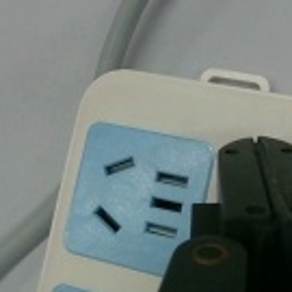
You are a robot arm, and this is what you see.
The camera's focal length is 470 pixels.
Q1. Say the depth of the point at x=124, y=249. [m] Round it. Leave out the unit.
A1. 0.12

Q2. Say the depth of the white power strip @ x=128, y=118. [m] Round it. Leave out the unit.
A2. 0.12

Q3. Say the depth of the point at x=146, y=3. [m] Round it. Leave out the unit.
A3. 0.15

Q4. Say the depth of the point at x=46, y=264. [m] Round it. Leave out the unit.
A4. 0.13

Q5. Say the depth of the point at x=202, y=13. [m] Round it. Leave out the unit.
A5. 0.15

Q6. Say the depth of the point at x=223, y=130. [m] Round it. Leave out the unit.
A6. 0.11

